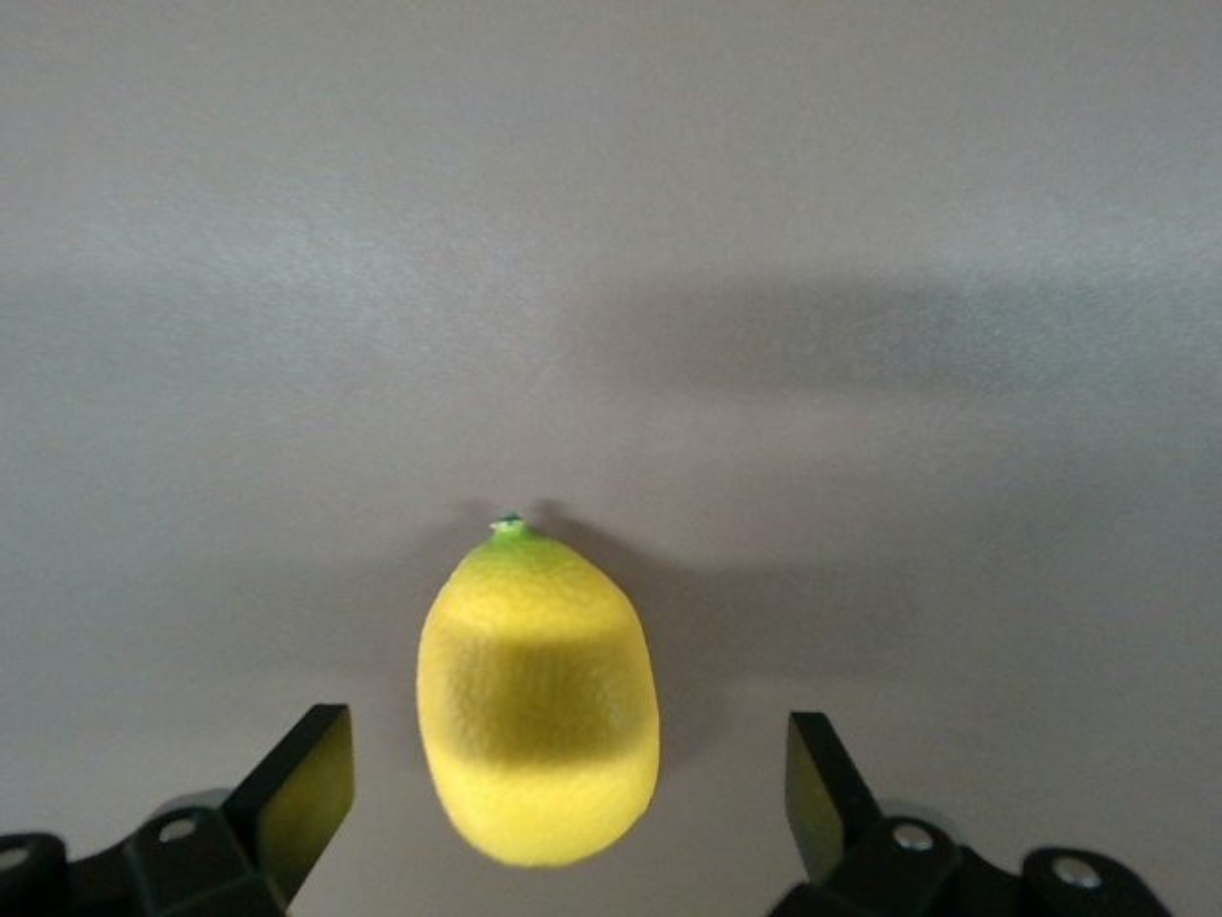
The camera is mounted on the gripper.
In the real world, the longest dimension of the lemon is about 9.1 cm.
